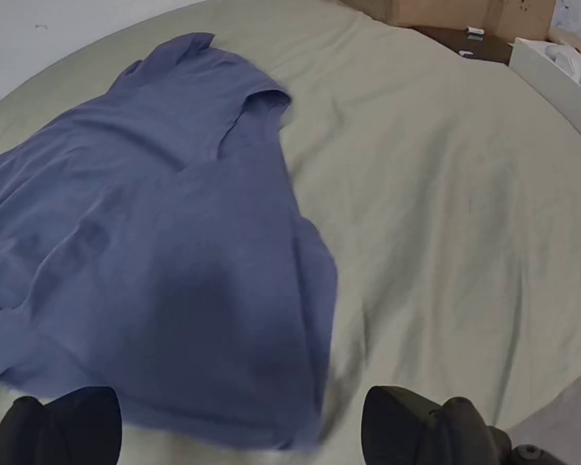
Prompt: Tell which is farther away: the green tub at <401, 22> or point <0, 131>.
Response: This image doesn't seem to have a green tub in it.

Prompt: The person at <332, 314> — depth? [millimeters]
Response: No person in view, so I can't say.

